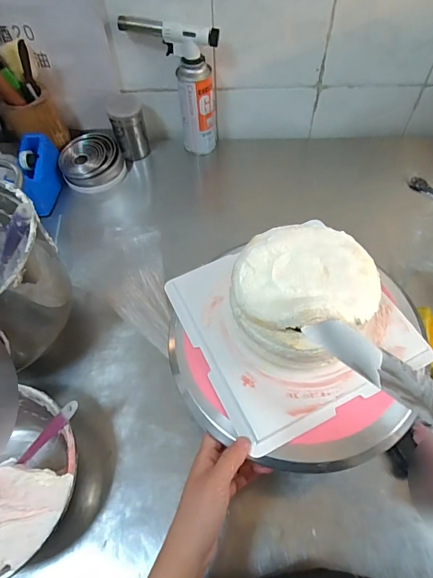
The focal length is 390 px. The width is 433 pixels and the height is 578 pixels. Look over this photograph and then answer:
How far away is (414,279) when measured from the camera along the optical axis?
63.6cm

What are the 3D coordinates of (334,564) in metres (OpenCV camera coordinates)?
(0.135, 0.315, 0.447)

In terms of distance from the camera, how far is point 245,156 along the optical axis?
932 millimetres

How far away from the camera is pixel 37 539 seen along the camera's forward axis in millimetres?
398

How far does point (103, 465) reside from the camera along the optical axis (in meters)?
0.567

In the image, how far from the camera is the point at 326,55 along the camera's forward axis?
27.65 inches

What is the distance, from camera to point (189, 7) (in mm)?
643

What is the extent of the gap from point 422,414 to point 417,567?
0.263 meters

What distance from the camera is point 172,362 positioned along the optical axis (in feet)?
1.488

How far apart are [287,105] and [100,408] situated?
658mm

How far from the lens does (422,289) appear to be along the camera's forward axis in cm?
63.0

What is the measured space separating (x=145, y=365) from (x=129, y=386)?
0.038 m

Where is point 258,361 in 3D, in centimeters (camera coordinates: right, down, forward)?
(4.5, 7.8, 42.2)

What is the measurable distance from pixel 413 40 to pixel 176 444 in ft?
2.500

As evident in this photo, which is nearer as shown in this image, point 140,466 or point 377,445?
point 377,445

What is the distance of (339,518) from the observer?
0.469 meters

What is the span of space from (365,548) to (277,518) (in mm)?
105

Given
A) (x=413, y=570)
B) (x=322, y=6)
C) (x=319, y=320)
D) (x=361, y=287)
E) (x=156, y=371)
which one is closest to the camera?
(x=319, y=320)

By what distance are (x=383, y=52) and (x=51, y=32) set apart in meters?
0.595

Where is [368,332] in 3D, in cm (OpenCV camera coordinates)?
(17.0, 4.9, 43.7)

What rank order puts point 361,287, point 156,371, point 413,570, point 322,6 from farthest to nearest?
point 322,6
point 156,371
point 413,570
point 361,287

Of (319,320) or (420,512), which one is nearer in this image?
(319,320)

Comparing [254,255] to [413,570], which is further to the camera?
[413,570]
